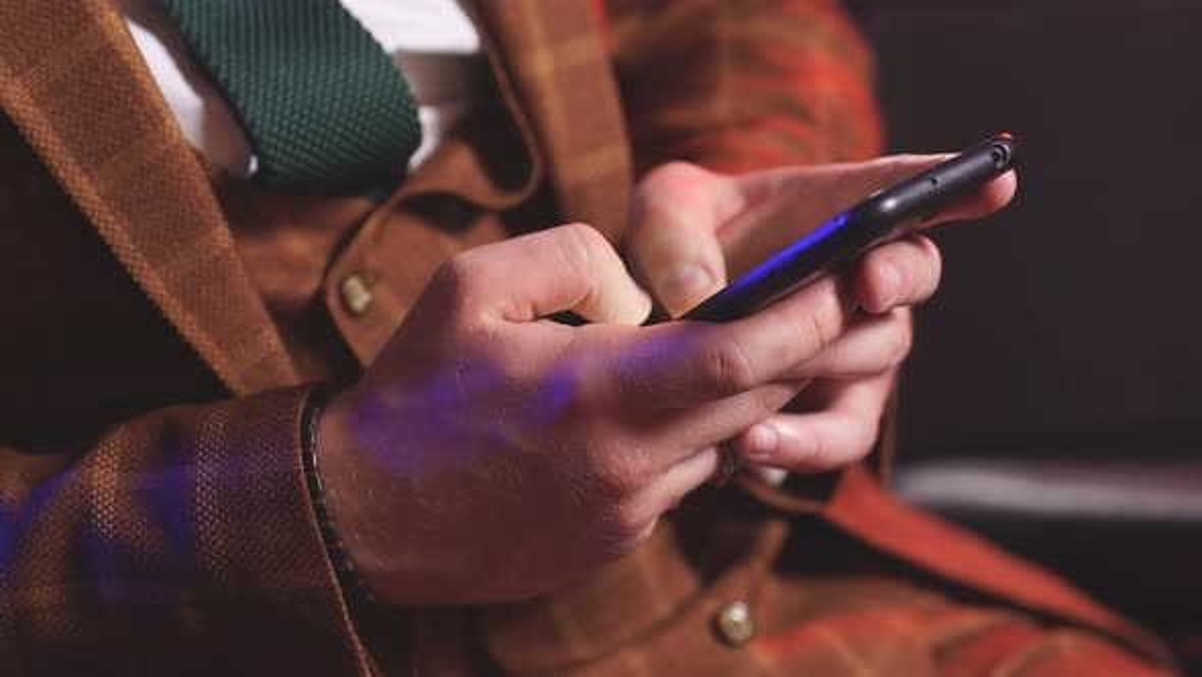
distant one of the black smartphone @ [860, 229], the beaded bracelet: beaded bracelet
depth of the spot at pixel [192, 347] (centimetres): 52.8
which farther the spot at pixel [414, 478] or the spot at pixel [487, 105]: spot at pixel [487, 105]
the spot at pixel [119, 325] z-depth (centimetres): 53.6
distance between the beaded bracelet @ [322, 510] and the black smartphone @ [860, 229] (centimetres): 19.6
